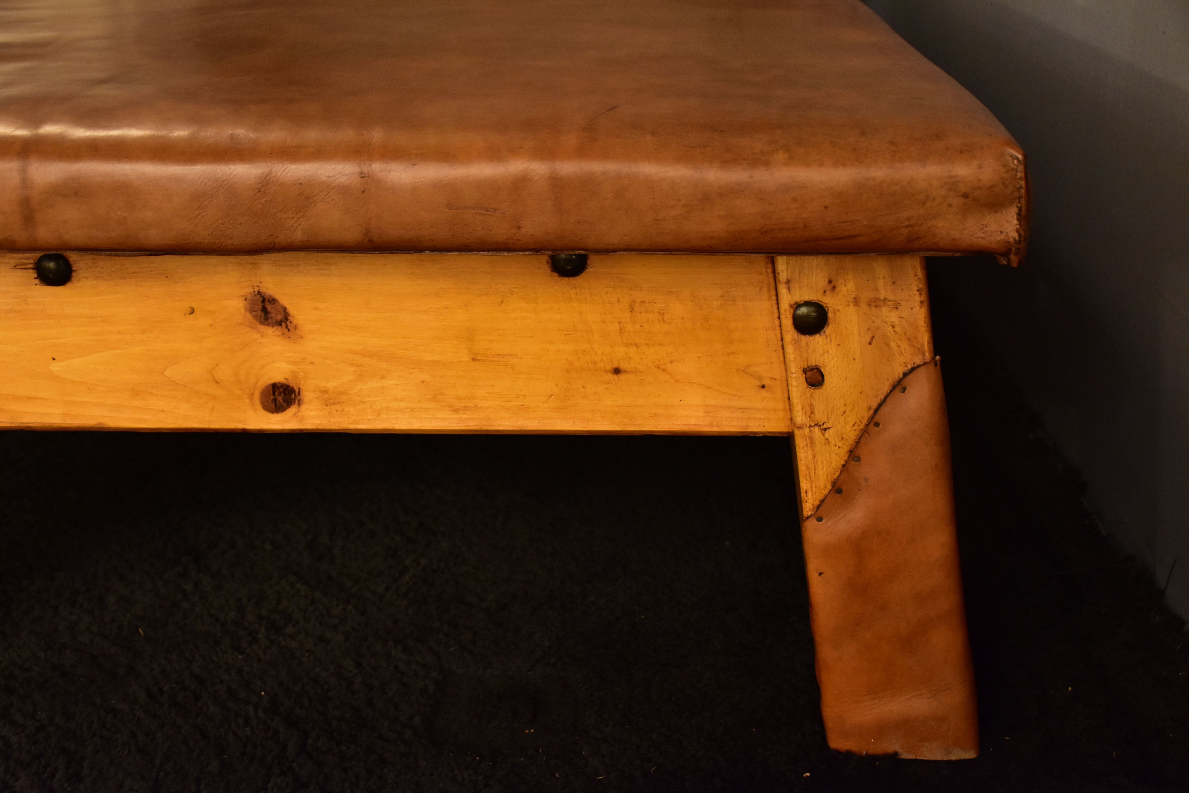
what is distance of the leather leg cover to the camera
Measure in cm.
88.6

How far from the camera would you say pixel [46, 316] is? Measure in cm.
87.4

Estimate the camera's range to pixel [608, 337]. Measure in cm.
86.4

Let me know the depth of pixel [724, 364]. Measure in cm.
86.5

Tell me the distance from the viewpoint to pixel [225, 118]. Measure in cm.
81.6

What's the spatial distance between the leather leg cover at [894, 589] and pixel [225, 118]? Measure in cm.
48.8

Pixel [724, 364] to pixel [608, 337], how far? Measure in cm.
7.2

